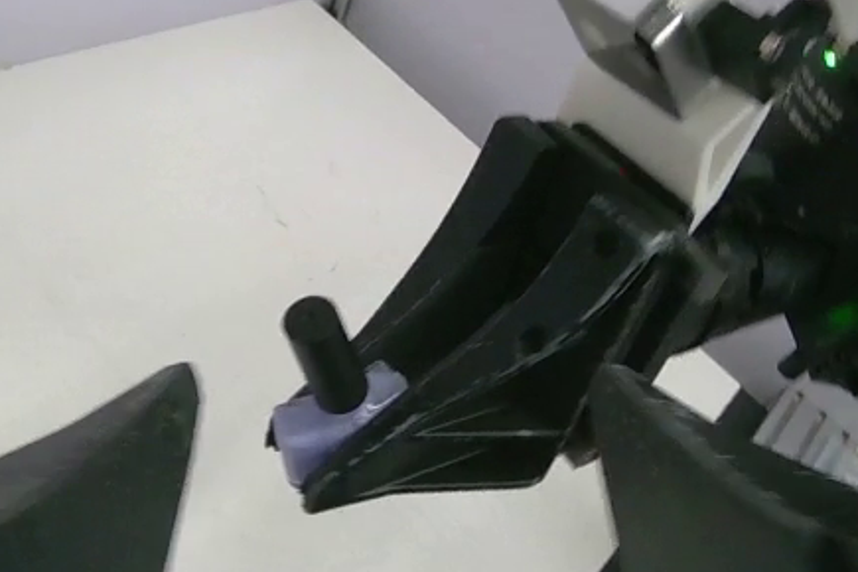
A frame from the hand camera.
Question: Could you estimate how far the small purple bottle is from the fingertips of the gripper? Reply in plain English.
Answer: 2.9 in from the fingertips.

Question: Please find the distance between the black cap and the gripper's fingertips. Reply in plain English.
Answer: Distance is 1.9 in.

